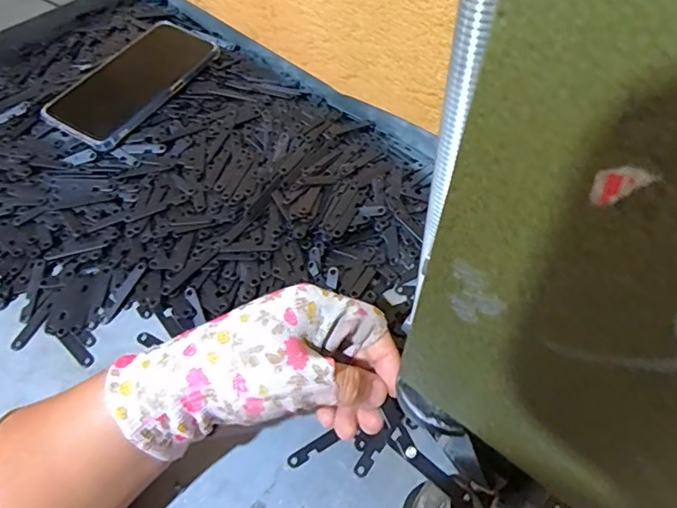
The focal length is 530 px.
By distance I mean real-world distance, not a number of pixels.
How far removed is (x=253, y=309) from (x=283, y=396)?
0.159 feet

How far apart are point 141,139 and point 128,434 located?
29.5cm

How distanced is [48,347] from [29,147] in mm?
199

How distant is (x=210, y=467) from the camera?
0.345 m

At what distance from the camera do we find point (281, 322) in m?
0.281

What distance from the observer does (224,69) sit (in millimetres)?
537

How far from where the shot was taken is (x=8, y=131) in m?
0.489

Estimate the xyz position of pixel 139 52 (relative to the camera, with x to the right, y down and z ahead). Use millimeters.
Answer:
(-197, -200, 522)

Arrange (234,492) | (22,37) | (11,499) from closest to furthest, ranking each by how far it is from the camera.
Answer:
(11,499) < (234,492) < (22,37)

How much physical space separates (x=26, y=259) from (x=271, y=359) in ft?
0.872

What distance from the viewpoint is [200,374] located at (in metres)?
0.272

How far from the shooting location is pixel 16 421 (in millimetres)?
284

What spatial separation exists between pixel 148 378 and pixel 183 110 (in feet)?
0.995

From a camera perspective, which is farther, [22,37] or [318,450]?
[22,37]

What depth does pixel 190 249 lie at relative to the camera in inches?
16.63

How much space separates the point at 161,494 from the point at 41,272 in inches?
7.77

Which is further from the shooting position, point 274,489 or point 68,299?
point 68,299

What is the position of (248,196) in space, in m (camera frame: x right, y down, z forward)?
(-0.075, -0.049, 0.446)

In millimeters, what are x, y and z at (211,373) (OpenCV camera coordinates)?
(-62, 58, 270)

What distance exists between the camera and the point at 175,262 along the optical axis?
41.7 centimetres

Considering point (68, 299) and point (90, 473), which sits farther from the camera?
point (68, 299)

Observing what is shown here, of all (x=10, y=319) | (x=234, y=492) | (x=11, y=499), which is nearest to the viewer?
(x=11, y=499)

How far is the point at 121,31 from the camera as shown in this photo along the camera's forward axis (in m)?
0.572
